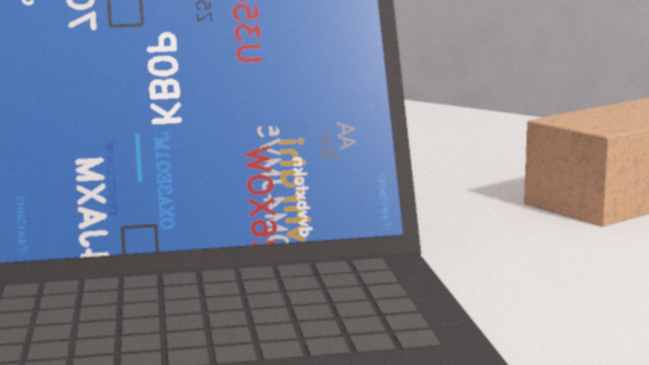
Comparing how far the box seen at (631, 158) and the laptop seen at (118, 211) are from the camera, the farther is the box.
The laptop seen at (118, 211) and the point at (67, 78) sit about 75 mm from each other.
The distance between the lens and the point at (168, 297) is 493 mm.
The distance from the box seen at (631, 158) to the point at (203, 160) is 256 mm.
Measured in 3D, the distance from the point at (168, 297) to the point at (302, 169) is 105 mm.
The estimated depth of the point at (67, 78) from the camera is 548 mm.
